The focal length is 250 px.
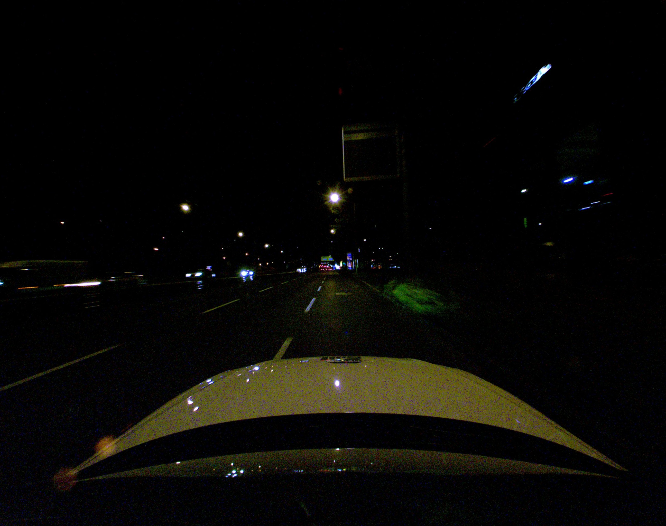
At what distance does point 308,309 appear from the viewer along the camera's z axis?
8283 millimetres

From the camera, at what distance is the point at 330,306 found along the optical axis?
875 cm

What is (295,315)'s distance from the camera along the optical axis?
283 inches

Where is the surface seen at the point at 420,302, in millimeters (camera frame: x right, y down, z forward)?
(2256, 1108, 6764)

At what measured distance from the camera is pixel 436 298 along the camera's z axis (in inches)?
283

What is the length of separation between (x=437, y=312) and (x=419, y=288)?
2.39 m

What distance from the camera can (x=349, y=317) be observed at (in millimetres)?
6976

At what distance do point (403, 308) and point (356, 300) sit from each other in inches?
97.9

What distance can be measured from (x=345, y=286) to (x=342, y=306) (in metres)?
7.56

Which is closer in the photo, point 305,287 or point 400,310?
point 400,310

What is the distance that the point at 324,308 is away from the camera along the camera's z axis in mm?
8331

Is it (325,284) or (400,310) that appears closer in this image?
(400,310)

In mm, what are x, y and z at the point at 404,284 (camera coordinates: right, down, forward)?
(2415, 830, 8965)

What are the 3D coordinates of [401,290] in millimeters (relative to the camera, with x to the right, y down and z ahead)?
(2286, 1025, 8942)

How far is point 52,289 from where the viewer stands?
19389mm

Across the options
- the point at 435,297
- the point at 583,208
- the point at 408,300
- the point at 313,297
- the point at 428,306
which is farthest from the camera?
the point at 583,208

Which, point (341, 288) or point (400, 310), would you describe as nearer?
point (400, 310)

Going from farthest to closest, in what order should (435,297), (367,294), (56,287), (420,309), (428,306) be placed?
(56,287)
(367,294)
(435,297)
(420,309)
(428,306)

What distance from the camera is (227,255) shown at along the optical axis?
77.9m

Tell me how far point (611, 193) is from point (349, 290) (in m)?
13.6

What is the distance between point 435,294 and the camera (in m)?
7.08

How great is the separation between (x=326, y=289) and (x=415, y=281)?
5938mm

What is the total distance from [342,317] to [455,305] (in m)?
2.91
